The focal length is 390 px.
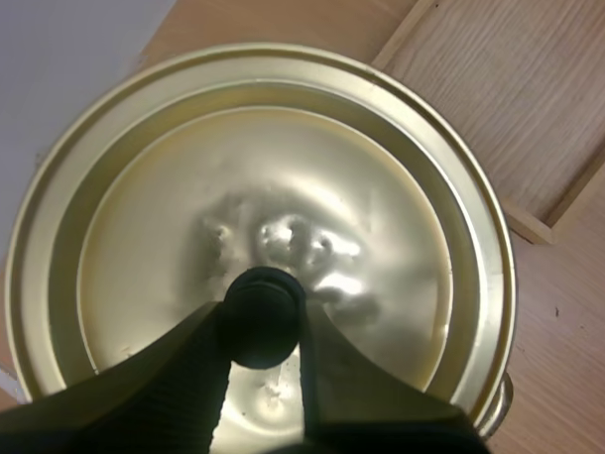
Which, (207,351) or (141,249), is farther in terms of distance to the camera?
(141,249)

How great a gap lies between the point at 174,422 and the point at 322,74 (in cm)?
11.1

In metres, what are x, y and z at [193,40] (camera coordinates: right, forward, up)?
(-0.078, 0.279, 0.135)

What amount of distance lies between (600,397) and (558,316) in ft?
0.199

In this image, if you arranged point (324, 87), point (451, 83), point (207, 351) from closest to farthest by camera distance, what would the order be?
point (207, 351) → point (324, 87) → point (451, 83)

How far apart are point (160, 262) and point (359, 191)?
78mm

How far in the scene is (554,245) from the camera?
0.846 ft

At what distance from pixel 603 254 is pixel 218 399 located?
26.9 centimetres

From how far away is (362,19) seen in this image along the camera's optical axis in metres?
0.268

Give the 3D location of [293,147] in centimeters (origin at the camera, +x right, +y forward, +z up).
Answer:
(-0.3, 14.0, 2.9)

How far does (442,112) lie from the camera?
0.837 feet

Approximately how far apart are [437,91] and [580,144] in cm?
9.9

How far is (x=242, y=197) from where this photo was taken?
0.468 ft

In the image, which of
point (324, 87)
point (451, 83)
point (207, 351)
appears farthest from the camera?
point (451, 83)

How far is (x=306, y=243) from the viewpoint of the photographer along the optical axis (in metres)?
0.141

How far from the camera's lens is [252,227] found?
0.142 meters

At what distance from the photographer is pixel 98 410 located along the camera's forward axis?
61 mm

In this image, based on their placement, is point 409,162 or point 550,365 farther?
point 550,365

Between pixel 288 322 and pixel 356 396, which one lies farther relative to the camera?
pixel 288 322

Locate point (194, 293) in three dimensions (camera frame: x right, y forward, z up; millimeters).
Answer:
(-40, 146, -25)

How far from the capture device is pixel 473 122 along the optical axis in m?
0.254

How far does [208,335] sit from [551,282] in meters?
0.247

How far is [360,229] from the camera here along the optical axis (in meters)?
0.140
